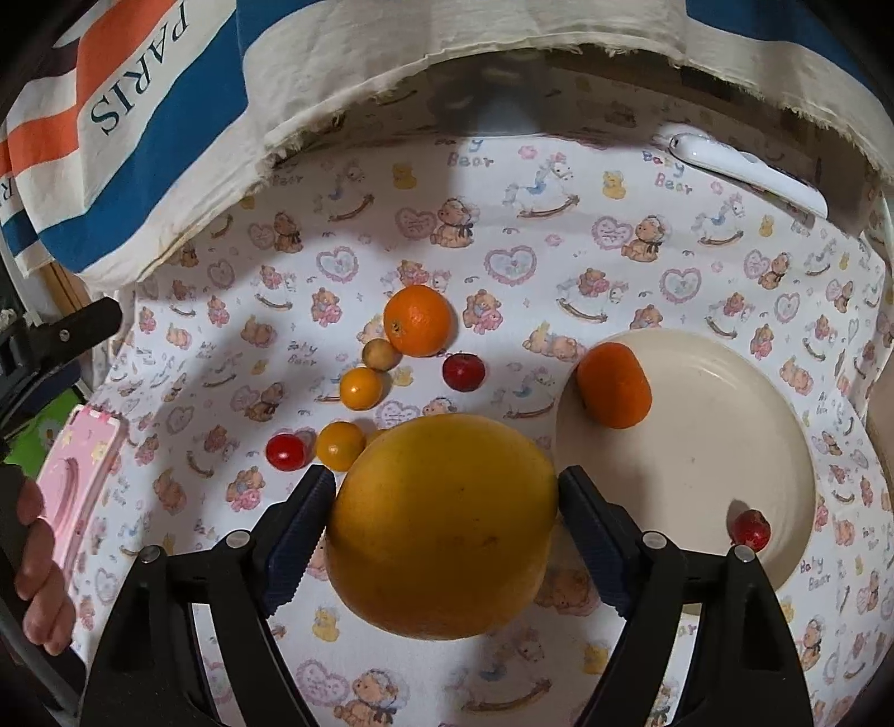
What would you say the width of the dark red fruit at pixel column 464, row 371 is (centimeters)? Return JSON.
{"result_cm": 2.8}
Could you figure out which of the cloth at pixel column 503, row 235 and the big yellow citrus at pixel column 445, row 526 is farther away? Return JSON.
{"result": "cloth"}
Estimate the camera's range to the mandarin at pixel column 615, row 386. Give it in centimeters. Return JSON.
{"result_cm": 16.7}
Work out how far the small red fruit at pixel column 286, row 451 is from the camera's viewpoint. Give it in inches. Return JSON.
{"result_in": 7.4}
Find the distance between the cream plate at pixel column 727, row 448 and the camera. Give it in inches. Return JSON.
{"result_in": 6.5}
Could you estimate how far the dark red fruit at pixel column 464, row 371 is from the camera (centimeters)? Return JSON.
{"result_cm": 21.5}
